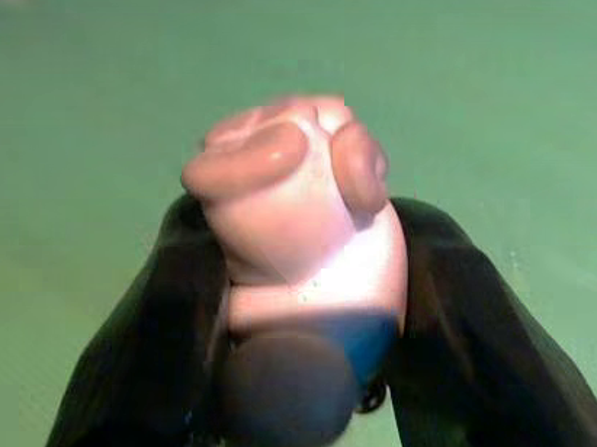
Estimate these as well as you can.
1. Say how far the pink charm seen at column 288, row 198 is from point column 587, row 308.
A) 22.1 centimeters
B) 46.6 centimeters
A)
2. How far from the camera would you say the pink charm seen at column 288, row 198 is?
A) 1.8 centimeters
B) 7.2 centimeters
C) 3.6 centimeters
D) 0.9 centimeters
B)
3. What's the depth to point column 390, row 261?
A) 4.8 centimeters
B) 7.7 centimeters
B)
